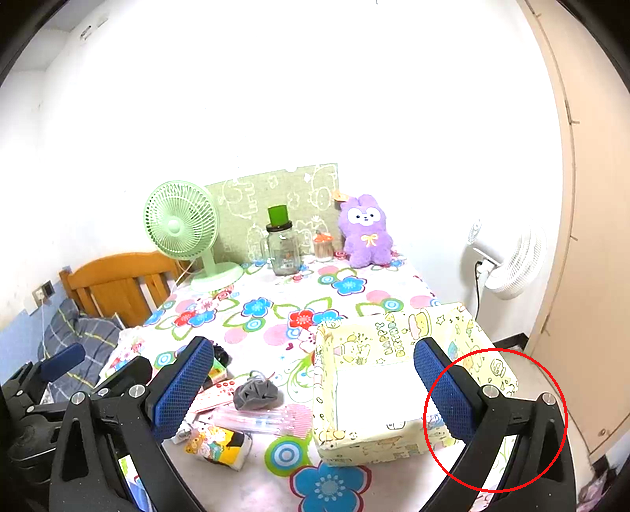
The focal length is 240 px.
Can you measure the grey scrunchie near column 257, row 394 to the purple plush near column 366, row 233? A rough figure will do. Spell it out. Four hundred ninety millimetres
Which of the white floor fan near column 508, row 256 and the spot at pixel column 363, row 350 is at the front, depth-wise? The spot at pixel column 363, row 350
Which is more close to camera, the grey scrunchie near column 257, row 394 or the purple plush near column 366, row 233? The grey scrunchie
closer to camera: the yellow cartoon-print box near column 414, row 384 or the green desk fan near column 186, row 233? The yellow cartoon-print box
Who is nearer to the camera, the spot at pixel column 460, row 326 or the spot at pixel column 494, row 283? The spot at pixel column 460, row 326
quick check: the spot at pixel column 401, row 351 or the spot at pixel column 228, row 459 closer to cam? The spot at pixel column 228, row 459
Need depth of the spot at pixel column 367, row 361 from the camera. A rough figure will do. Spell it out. Three hundred six millimetres
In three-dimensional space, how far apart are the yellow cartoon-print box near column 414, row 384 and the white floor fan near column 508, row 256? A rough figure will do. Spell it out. Five hundred eighty millimetres
